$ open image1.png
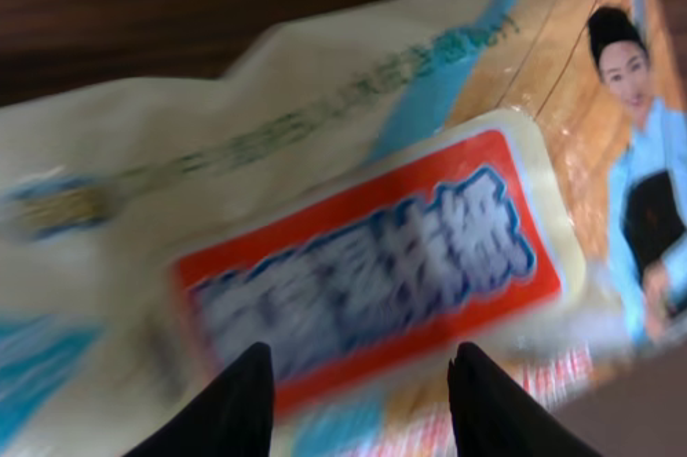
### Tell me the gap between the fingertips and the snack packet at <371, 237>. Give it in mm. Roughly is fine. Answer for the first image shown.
29 millimetres

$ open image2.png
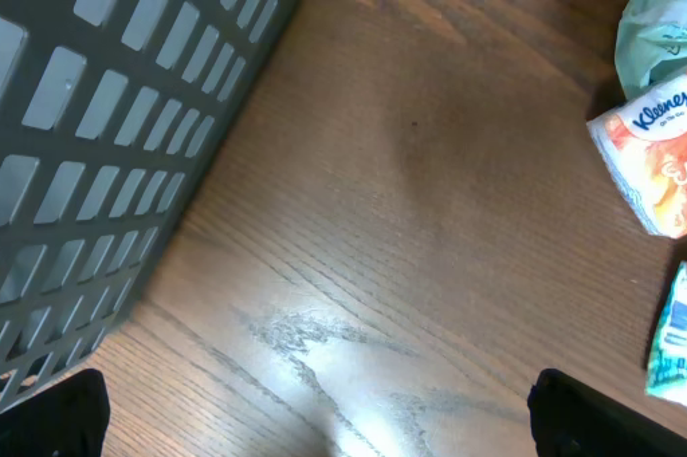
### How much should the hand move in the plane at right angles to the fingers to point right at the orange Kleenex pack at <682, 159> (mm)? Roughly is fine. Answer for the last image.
right: 179 millimetres and up: 16 millimetres

